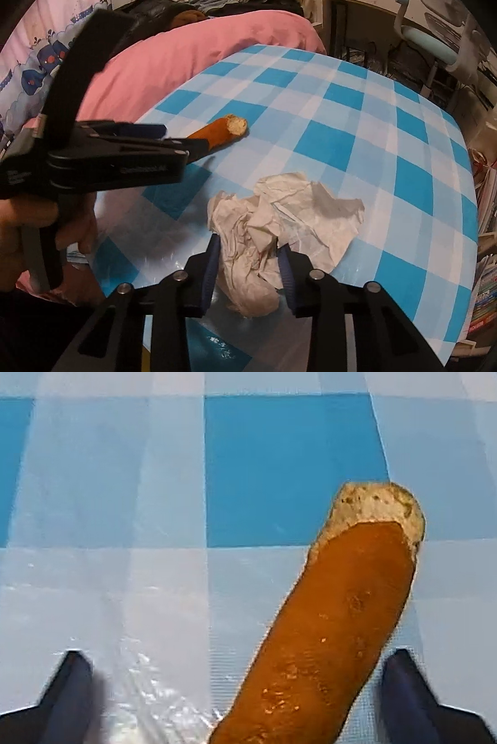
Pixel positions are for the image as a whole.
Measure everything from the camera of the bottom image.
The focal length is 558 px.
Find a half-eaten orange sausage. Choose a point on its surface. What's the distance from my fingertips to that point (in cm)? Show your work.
Where the fingertips would meet: pixel (232, 664), depth ~ 13.1 cm
Half-eaten orange sausage: pixel (319, 673), depth ~ 11.1 cm
Ahead = object depth - fingertip depth = 11.1 - 13.1 = -2.0 cm
Right of the fingertips ~ 1.8 cm
Down from the fingertips ~ -0.3 cm
Straight-line distance = sqrt(ahead**2 + right**2 + down**2) = sqrt((-2.0)**2 + 1.8**2 + (-0.3)**2) = 2.7 cm
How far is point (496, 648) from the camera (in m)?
0.137
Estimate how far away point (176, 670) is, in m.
0.132
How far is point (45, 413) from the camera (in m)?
0.171
